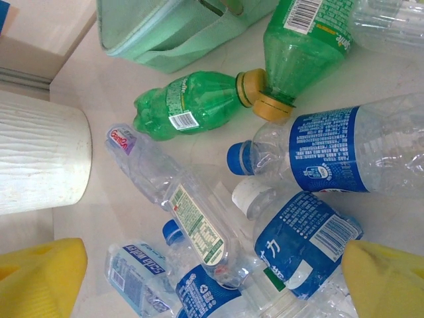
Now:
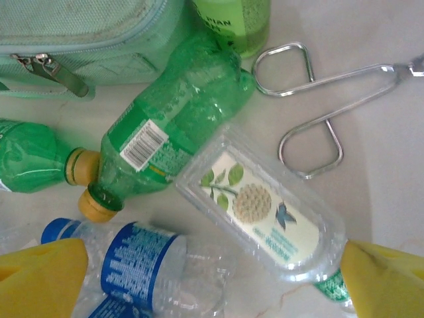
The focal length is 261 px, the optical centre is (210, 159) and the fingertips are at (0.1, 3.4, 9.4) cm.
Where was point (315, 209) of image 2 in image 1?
out of view
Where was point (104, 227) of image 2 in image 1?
[282, 119]
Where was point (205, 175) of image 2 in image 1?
out of view
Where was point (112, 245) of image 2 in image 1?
[295, 125]
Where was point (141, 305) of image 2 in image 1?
[342, 171]
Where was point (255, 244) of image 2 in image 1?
out of view
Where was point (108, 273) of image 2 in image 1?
[297, 150]
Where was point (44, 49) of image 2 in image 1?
out of view
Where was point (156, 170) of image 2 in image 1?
[324, 28]
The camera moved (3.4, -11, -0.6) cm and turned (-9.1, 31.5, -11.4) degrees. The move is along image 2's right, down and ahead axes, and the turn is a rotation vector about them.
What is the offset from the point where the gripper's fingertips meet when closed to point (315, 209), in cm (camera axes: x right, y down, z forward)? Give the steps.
In image 1: out of view, so can't triangulate
Estimated depth ≈ 15.1 cm
Right of the camera = (x - centre x) * depth / focal length = (315 - 210) * 15.1 / 261 = 6.1 cm
Down from the camera = (y - centre y) * depth / focal length = (209 - 159) * 15.1 / 261 = 2.9 cm
From the fingertips = (right, down, depth) - fingertips = (6.1, 2.9, 15.1) - (0.1, 3.4, 9.4) = (6.0, -0.5, 5.7) cm
Between the fingers? no
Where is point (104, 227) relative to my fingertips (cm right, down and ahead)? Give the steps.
In image 1: (282, 119)
Lens distortion: small
Without the rotation = (282, 119) rotated by (9.1, -31.5, 11.4) degrees = (147, 76)
Shift in y = 76 - 227 = -151 px
Pixels from centre = 76 - 159 = -83 px
Depth = (focal length * move down - pixels from centre * move ahead) / shift = (261 * (-11) - (-83) * (-0.6)) / (-151) = (-2871 - 49.8) / (-151) = -2920.8 / (-151) = 19.3 cm
Right of the camera = (x - centre x) * depth / focal length = (104 - 210) * 19.3 / 261 = -7.8 cm
Down from the camera = (y - centre y) * depth / focal length = (227 - 159) * 19.3 / 261 = 5.0 cm
From the fingertips = (right, down, depth) - fingertips = (-7.8, 5.0, 19.3) - (0.1, 3.4, 9.4) = (-7.9, 1.6, 9.9) cm
Between the fingers? no
